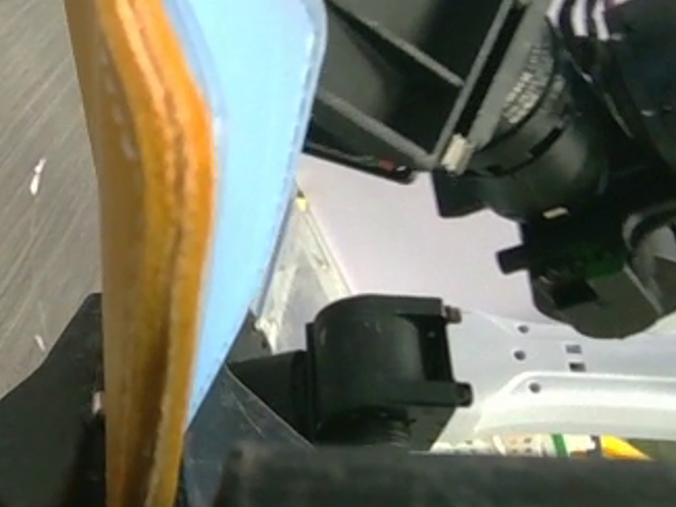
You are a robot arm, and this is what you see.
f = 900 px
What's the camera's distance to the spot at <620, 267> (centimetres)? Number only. 34.3
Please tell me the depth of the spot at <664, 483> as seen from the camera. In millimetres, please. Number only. 37
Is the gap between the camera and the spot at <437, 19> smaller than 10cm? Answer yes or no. no
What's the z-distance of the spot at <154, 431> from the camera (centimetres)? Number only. 6.9
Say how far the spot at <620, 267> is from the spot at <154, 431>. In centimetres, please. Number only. 29.5
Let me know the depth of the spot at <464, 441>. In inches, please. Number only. 20.0
